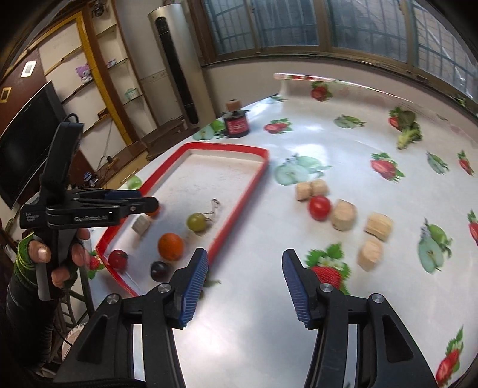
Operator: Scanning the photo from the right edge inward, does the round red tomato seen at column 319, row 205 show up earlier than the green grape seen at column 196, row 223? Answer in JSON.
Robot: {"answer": "yes"}
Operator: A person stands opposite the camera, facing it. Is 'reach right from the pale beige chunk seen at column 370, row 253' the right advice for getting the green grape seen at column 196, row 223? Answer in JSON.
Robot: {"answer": "yes"}
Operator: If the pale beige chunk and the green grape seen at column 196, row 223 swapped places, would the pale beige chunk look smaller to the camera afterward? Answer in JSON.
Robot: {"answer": "yes"}
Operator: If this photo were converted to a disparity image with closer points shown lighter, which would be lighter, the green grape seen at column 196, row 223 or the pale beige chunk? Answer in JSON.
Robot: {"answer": "the pale beige chunk"}
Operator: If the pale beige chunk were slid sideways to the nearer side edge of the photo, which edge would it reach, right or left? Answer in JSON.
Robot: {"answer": "right"}
